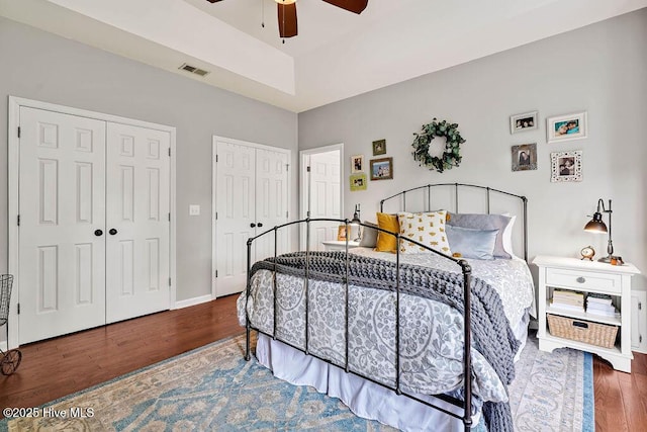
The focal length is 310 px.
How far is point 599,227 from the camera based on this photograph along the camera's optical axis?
229 centimetres

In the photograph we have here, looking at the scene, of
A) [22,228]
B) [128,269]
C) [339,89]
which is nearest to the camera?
[22,228]

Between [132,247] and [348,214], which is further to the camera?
[348,214]

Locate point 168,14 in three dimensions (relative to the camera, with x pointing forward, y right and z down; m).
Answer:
(2.84, -1.42, -1.84)

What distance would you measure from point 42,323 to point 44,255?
58 cm

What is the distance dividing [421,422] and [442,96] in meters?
3.10

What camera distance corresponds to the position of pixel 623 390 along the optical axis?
1.90 meters

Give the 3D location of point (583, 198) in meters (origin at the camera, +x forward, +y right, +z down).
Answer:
(2.60, 2.18, -0.14)

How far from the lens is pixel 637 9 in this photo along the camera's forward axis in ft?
7.80

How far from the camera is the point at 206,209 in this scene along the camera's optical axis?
3.78m

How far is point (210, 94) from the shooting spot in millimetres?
3795

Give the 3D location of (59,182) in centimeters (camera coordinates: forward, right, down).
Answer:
(271, -231, -29)

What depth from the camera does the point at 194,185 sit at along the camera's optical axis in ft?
12.0

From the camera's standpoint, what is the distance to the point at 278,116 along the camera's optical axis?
459cm

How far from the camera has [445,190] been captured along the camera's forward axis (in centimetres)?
338

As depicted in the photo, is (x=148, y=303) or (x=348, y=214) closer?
(x=148, y=303)

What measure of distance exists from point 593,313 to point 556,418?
109 cm

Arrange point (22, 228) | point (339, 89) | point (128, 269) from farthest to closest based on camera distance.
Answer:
point (339, 89)
point (128, 269)
point (22, 228)

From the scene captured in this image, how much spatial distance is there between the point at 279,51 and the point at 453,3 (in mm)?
2015

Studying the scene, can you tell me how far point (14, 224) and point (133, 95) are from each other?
1560 millimetres

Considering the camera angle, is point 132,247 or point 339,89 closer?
point 132,247

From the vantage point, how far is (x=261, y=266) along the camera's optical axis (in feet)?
7.19

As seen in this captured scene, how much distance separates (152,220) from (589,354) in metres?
4.09
